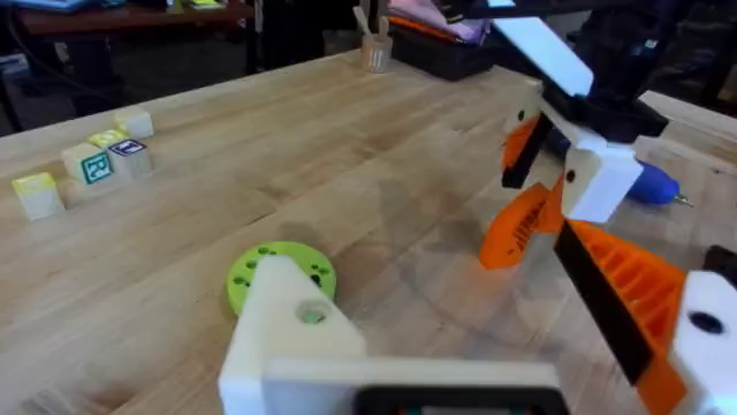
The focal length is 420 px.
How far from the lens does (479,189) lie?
1.701 ft

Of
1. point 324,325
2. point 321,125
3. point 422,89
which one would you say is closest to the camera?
point 324,325

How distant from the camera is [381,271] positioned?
388mm

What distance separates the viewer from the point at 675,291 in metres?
0.121

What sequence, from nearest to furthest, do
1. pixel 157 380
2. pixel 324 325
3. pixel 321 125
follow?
pixel 324 325 → pixel 157 380 → pixel 321 125

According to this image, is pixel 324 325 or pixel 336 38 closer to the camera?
pixel 324 325

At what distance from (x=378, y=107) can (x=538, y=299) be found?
404 mm

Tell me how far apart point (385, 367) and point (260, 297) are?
45mm

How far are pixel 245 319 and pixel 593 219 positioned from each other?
0.280m

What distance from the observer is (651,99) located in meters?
0.723

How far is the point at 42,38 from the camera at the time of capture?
44.73 inches

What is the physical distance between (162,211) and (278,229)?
0.116 metres

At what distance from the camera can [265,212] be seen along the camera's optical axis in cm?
43.4

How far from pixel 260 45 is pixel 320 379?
284.0 cm

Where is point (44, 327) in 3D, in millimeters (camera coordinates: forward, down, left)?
(302, 84, 231)

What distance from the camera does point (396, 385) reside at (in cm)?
8.7

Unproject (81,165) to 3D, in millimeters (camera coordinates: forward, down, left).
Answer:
(421, -47, 285)

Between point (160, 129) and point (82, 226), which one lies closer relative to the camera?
point (82, 226)

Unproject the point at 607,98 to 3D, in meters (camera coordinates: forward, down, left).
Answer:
(0.299, -0.081, -0.173)

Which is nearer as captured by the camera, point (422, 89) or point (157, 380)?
point (157, 380)

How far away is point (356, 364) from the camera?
3.65 inches

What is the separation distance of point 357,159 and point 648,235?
0.355 m

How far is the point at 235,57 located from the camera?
9.869 ft
